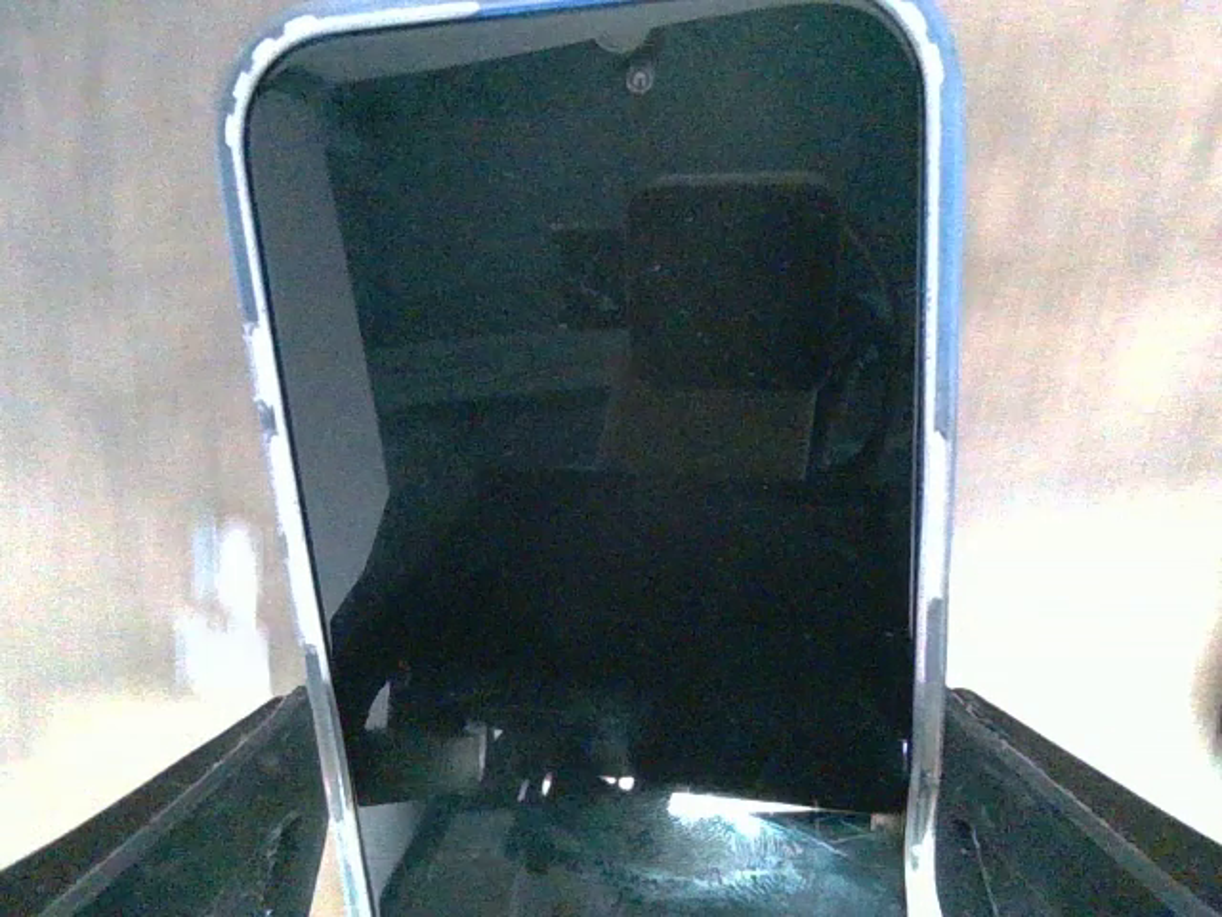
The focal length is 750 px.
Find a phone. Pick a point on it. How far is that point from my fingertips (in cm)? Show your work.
Where the fingertips would meet: at (623, 737), depth ≈ 9.5 cm
Phone: at (600, 272), depth ≈ 8.1 cm
Ahead = object depth − fingertip depth = 8.1 − 9.5 = -1.4 cm
Right of the fingertips ≈ -0.3 cm
Down from the fingertips ≈ -5.6 cm
Distance = √(ahead² + right² + down²) = √((-1.4)² + (-0.3)² + (-5.6)²) = 5.8 cm
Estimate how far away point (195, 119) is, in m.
0.087
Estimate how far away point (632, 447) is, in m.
0.085
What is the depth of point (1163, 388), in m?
0.088
